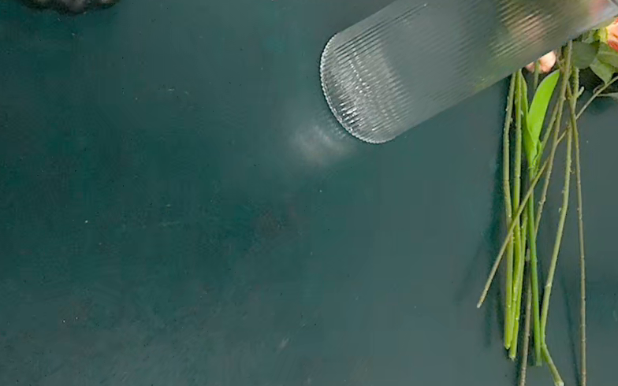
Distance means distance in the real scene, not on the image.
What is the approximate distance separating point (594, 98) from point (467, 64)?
0.40m

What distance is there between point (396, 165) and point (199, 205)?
6.48 inches

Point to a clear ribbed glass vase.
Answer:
(476, 19)

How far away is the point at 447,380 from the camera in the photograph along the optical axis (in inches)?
15.27

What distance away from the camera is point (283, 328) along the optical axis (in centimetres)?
32.4

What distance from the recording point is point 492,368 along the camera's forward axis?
1.368 feet

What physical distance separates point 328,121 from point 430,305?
148 mm

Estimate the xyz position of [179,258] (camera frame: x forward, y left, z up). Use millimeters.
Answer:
(298, 69, -32)

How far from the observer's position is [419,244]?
0.40 m

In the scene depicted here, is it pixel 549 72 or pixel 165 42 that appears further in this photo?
pixel 549 72

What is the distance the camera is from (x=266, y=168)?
34.2cm

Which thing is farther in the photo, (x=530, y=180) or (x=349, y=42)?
(x=530, y=180)

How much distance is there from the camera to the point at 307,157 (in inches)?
14.24

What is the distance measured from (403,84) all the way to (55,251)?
8.87 inches

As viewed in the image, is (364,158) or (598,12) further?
(364,158)

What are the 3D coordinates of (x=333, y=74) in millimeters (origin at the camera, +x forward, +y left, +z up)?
(379, -18, 82)

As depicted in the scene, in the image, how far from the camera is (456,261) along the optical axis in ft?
1.39

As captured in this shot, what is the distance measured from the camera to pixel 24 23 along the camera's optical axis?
10.90 inches
